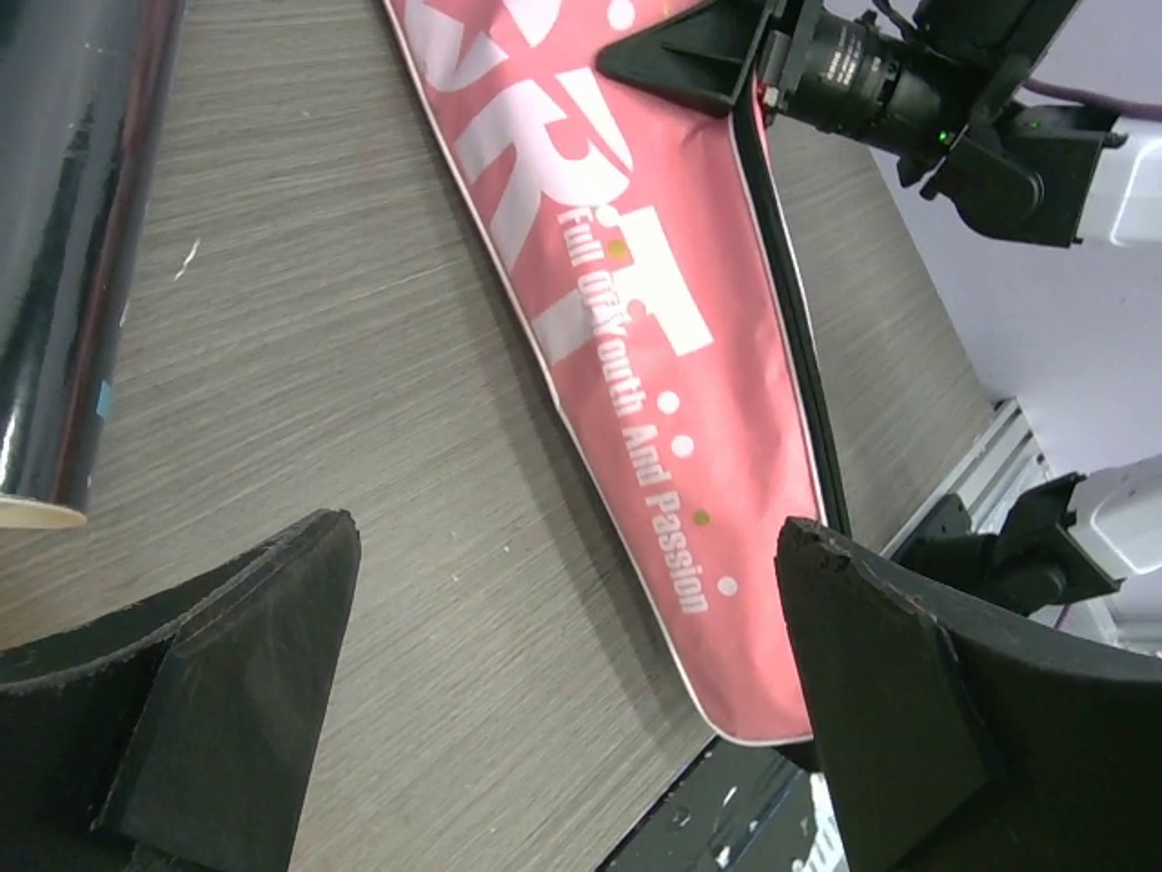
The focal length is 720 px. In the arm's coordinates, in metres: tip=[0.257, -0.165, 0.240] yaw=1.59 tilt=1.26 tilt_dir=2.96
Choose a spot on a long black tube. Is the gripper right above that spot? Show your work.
Long black tube: at (86, 64)
Going straight down, the gripper lands at: (308, 612)
Offset right in the picture ≈ -0.123 m
Offset up in the picture ≈ 0.197 m
Picture right, in the arm's axes = (cos(yaw), sin(yaw)) = (cos(1.59), sin(1.59)) = (-0.019, 1.000)
Picture up, in the arm's axes = (-sin(yaw), cos(yaw)) = (-1.000, -0.019)
Move = offset right × picture right + offset up × picture up = -0.123 × (-0.019, 1.000) + 0.197 × (-1.000, -0.019) = (-0.195, -0.127) m
Target = tip + move = (0.257, -0.165) + (-0.195, -0.127) = (0.062, -0.292) m
Length of the move = √((-0.195)² + (-0.127)²) = 0.233 m
Lined up (within 0.02 m)? 0.233 ≥ 0.02, so no
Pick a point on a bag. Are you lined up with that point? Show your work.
Bag: at (623, 208)
Going straight down, the gripper lands at: (308, 612)
Offset right in the picture ≈ 0.118 m
Offset up in the picture ≈ 0.212 m
Picture right, in the arm's axes = (cos(yaw), sin(yaw)) = (cos(1.59), sin(1.59)) = (-0.019, 1.000)
Picture up, in the arm's axes = (-sin(yaw), cos(yaw)) = (-1.000, -0.019)
Move = offset right × picture right + offset up × picture up = 0.118 × (-0.019, 1.000) + 0.212 × (-1.000, -0.019) = (-0.214, 0.114) m
Target = tip + move = (0.257, -0.165) + (-0.214, 0.114) = (0.043, -0.051) m
Length of the move = √((-0.214)² + 0.114²) = 0.242 m
Lined up (within 0.02 m)? 0.242 ≥ 0.02, so no
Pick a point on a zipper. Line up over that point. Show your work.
Zipper: at (752, 144)
Going straight down, the gripper lands at: (308, 612)
Offset right in the picture ≈ 0.166 m
Offset up in the picture ≈ 0.240 m
Picture right, in the arm's axes = (cos(yaw), sin(yaw)) = (cos(1.59), sin(1.59)) = (-0.019, 1.000)
Picture up, in the arm's axes = (-sin(yaw), cos(yaw)) = (-1.000, -0.019)
Move = offset right × picture right + offset up × picture up = 0.166 × (-0.019, 1.000) + 0.240 × (-1.000, -0.019) = (-0.243, 0.161) m
Target = tip + move = (0.257, -0.165) + (-0.243, 0.161) = (0.014, -0.004) m
Length of the move = √((-0.243)² + 0.161²) = 0.291 m
Lined up before the move (within 0.02 m)? 0.291 ≥ 0.02, so no
